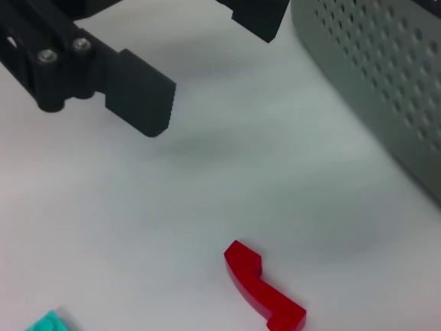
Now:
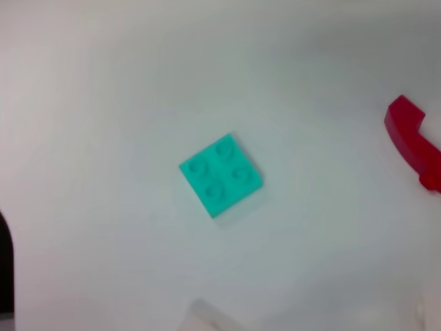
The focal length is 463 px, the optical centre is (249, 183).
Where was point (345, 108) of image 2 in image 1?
[186, 260]
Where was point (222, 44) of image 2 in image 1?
[52, 212]
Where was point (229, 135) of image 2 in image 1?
[52, 312]
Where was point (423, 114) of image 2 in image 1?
[260, 257]
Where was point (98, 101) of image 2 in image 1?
out of view
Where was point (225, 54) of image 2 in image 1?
[54, 222]
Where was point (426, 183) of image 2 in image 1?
[274, 330]
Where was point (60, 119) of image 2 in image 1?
out of view
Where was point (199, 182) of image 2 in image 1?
out of view
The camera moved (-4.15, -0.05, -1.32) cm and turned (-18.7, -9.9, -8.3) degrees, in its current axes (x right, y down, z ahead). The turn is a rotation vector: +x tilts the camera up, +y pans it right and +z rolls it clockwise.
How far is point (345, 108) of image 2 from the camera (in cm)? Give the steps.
Match in image 1: (186, 260)
Lens distortion: small
Corrected for the turn = (186, 260) rotated by (18.7, 9.9, 8.3) degrees = (267, 104)
Parallax in x = 267 - 345 = -78 px
Pixels from centre = 267 - 249 = 18 px
Depth = (focal length * move right - pixels from centre * move ahead) / parallax = (463 * (-4.15) - 18 * (-1.32)) / (-78) = (-1921.45 - (-23.76)) / (-78) = -1897.69 / (-78) = 24.3 cm
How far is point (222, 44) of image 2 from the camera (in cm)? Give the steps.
Match in image 1: (52, 212)
Lens distortion: small
Corrected for the turn = (52, 212) rotated by (18.7, 9.9, 8.3) degrees = (144, 38)
Parallax in x = 144 - 222 = -78 px
Pixels from centre = 144 - 249 = -105 px
Depth = (focal length * move right - pixels from centre * move ahead) / parallax = (463 * (-4.15) - (-105) * (-1.32)) / (-78) = (-1921.45 - 138.6) / (-78) = -2060.05 / (-78) = 26.4 cm
